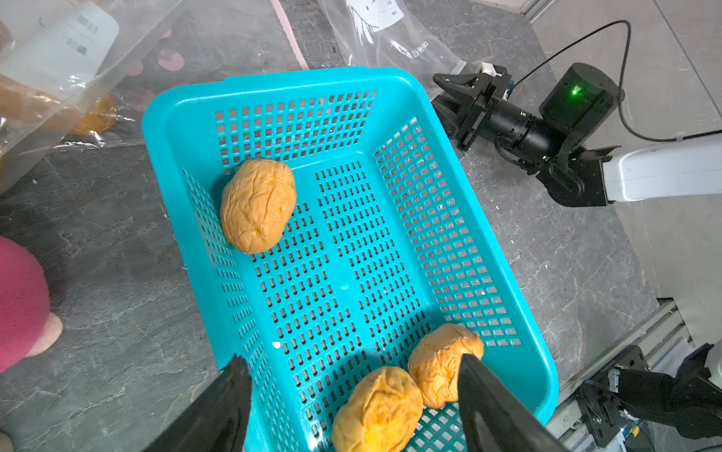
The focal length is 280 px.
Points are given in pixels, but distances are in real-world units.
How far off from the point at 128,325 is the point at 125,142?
0.533 feet

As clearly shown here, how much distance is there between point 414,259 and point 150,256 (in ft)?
0.929

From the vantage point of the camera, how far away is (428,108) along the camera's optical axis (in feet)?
0.989

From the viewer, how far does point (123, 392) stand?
22.2cm

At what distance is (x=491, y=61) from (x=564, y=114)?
289 mm

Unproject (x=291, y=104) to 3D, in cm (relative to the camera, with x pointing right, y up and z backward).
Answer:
(-6.4, 10.5, -25.3)

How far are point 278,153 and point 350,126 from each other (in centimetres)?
8.9

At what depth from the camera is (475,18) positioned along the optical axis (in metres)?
0.605

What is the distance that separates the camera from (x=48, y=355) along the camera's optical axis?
210 millimetres

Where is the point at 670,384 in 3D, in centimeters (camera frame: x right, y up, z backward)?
(42.6, -20.4, -39.7)

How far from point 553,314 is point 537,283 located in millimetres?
51

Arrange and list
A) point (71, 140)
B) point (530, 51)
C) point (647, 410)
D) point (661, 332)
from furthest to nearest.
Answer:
point (530, 51) → point (661, 332) → point (647, 410) → point (71, 140)

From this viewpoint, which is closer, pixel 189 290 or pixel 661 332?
pixel 189 290

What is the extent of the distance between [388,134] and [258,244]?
0.196m

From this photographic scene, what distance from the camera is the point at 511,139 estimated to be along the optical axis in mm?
408

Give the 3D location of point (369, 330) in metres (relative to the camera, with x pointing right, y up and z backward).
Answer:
(0.009, -0.109, -0.314)

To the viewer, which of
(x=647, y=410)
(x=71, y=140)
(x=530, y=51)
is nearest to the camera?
(x=71, y=140)

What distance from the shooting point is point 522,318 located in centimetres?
27.9

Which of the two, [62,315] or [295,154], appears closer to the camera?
[62,315]

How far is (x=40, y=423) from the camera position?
0.200 meters

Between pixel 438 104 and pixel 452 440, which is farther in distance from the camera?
pixel 438 104

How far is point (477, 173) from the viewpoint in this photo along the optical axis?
468 mm

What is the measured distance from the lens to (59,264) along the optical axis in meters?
0.225
